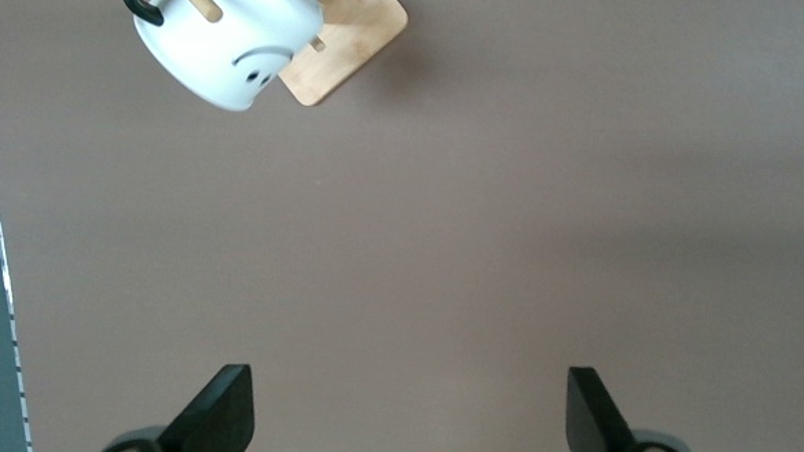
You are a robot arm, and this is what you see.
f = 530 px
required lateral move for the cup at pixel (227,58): left
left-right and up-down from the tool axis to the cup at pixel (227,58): left 12.4 centimetres, up 13.1 centimetres
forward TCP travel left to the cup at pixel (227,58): 17.4 centimetres
